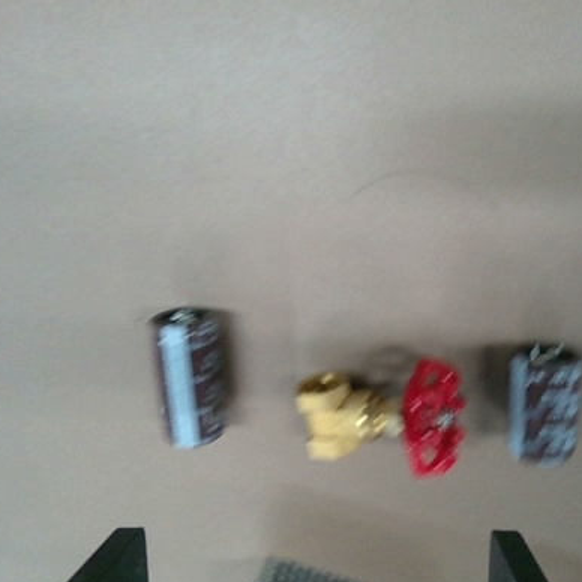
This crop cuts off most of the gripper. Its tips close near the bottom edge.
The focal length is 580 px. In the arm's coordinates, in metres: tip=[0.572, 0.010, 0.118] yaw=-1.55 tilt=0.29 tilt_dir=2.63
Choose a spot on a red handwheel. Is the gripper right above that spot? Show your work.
Red handwheel: pixel (434, 417)
Going straight down, the gripper lands at: (364, 406)
Offset right in the image ≈ 0.031 m
Offset up in the image ≈ 0.004 m
Image right, in the arm's axes = (cos(yaw), sin(yaw)) = (cos(-1.55), sin(-1.55)) = (0.021, -1.000)
Image up, in the arm's axes = (-sin(yaw), cos(yaw)) = (1.000, 0.021)
Move = offset right · image right + offset up · image up = 0.031 · (0.021, -1.000) + 0.004 · (1.000, 0.021) = (0.005, -0.031) m
Target = tip + move = (0.572, 0.010) + (0.005, -0.031) = (0.577, -0.021) m
Length of the move = √(0.005² + (-0.031)²) = 0.031 m
Lined up (within 0.02 m)? 0.031 ≥ 0.02, so no
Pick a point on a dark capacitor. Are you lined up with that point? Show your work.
Dark capacitor: pixel (189, 377)
Going straight down, the gripper lands at: (364, 406)
Offset right in the image ≈ -0.078 m
Offset up in the image ≈ 0.014 m
Image right, in the arm's axes = (cos(yaw), sin(yaw)) = (cos(-1.55), sin(-1.55)) = (0.021, -1.000)
Image up, in the arm's axes = (-sin(yaw), cos(yaw)) = (1.000, 0.021)
Move = offset right · image right + offset up · image up = -0.078 · (0.021, -1.000) + 0.014 · (1.000, 0.021) = (0.012, 0.078) m
Target = tip + move = (0.572, 0.010) + (0.012, 0.078) = (0.584, 0.088) m
Length of the move = √(0.012² + 0.078²) = 0.079 m
Lined up (within 0.02 m)? 0.079 ≥ 0.02, so no
